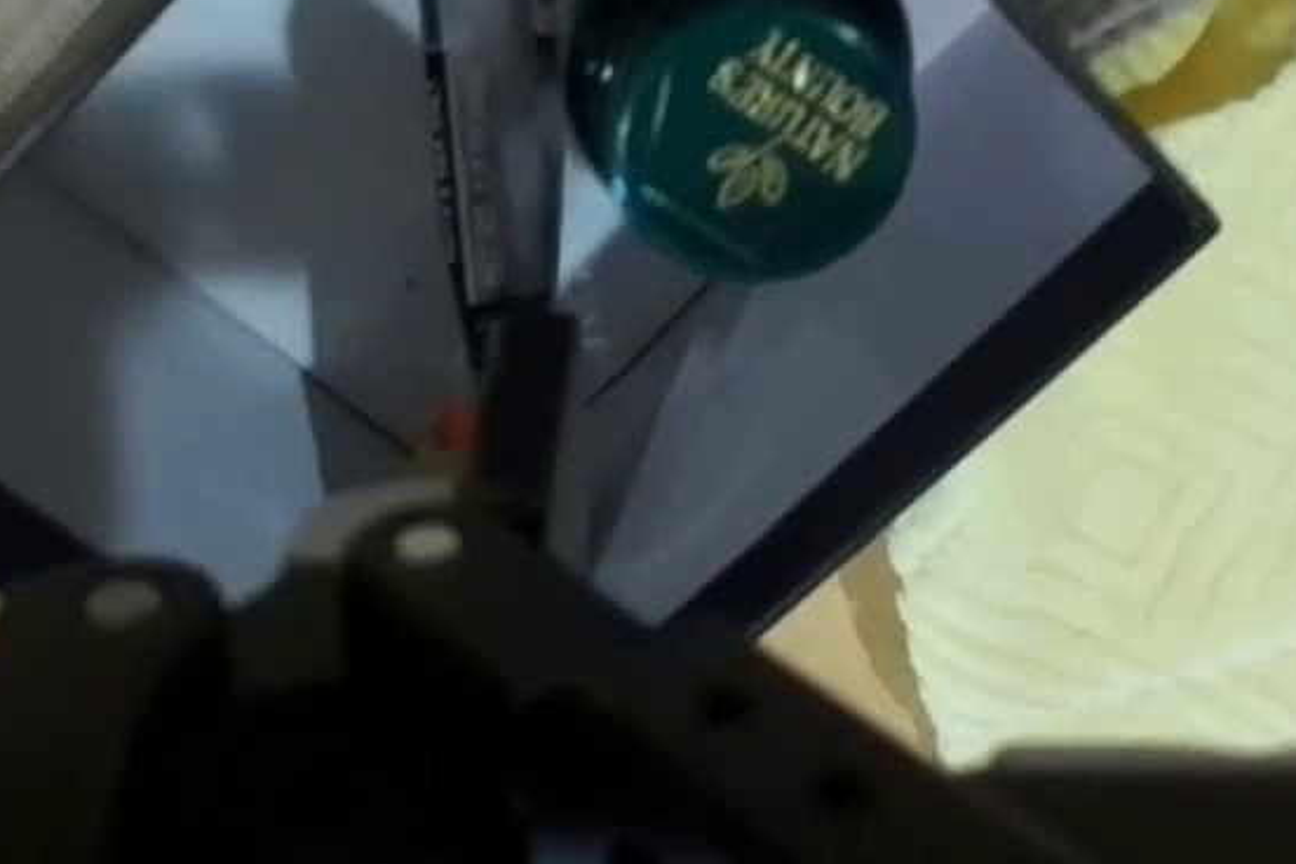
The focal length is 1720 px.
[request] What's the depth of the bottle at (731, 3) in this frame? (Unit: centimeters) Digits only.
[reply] 21.1
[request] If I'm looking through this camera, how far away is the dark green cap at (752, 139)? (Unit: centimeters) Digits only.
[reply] 21.6
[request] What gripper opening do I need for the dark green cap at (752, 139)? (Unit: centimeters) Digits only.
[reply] 3.9
